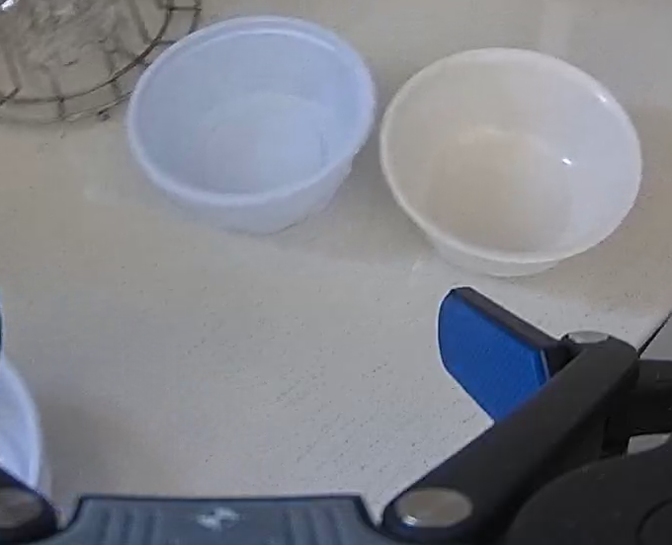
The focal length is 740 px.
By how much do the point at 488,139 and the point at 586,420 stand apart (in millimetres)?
297

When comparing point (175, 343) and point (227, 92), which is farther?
point (227, 92)

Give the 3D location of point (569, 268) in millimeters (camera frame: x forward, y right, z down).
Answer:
(332, 109, 1)

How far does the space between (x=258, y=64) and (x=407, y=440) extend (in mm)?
210

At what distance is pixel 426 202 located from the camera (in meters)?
0.35

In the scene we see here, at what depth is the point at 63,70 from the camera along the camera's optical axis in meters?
0.41

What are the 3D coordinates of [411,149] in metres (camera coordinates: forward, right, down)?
(0.333, 0.035, -0.056)

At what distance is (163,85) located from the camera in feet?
1.15

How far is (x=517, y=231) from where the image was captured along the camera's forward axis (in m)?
0.34

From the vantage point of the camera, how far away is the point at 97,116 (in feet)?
1.29

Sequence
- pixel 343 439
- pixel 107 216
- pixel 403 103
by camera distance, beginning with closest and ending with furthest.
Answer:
pixel 343 439 < pixel 403 103 < pixel 107 216

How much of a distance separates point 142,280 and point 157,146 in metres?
0.07

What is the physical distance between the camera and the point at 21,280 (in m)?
0.34

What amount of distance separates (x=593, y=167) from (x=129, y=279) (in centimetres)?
22.7

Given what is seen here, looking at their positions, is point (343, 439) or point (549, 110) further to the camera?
point (549, 110)

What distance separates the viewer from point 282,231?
0.35 metres

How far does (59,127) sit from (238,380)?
189 millimetres

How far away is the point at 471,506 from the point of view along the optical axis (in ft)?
0.21

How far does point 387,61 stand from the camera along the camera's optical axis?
400mm

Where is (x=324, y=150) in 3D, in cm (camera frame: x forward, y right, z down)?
(36.9, -0.6, -6.2)

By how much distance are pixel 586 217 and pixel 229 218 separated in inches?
6.53

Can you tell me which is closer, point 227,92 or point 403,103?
point 403,103

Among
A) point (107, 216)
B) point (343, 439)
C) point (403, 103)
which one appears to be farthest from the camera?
point (107, 216)
